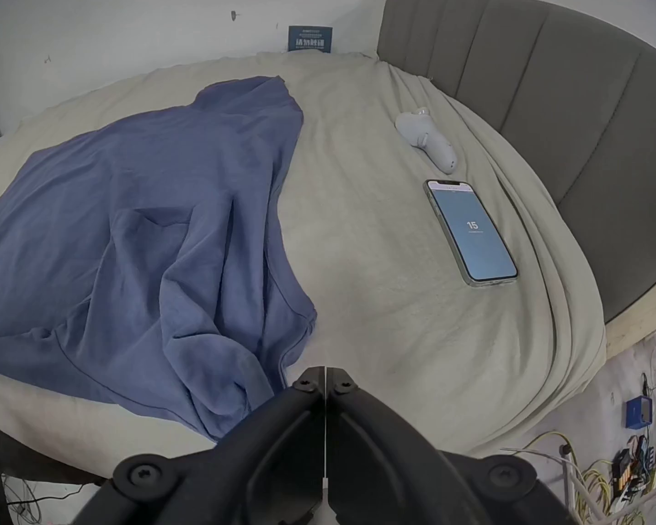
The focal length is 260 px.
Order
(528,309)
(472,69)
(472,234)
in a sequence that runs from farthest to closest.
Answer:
(472,69) > (472,234) > (528,309)

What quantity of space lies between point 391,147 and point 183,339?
0.328m

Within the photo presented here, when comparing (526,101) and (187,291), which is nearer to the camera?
(187,291)

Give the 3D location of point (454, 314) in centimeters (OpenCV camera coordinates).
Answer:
(10.7, 4.4, 20.1)

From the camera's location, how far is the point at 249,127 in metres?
0.321

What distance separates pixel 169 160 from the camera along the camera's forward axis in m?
0.286

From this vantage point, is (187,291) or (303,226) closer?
(187,291)

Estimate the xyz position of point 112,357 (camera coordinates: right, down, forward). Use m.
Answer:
(-0.176, 0.079, 0.156)

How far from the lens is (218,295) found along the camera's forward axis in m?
0.193

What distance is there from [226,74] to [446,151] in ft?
1.917

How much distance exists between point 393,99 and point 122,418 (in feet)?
1.956

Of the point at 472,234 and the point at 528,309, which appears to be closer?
the point at 528,309

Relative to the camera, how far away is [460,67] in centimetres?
38.5

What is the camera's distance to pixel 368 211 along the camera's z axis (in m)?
0.257

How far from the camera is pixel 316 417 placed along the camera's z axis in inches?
3.31

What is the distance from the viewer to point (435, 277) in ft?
0.723

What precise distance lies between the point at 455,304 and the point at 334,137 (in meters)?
0.263

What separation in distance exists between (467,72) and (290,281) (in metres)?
0.513

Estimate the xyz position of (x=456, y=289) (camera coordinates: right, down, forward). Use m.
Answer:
(0.116, 0.025, 0.215)

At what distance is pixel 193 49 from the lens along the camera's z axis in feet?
2.371

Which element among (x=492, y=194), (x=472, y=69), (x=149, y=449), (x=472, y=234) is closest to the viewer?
(x=149, y=449)

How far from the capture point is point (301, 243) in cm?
22.9

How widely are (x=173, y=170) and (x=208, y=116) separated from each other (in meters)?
0.134
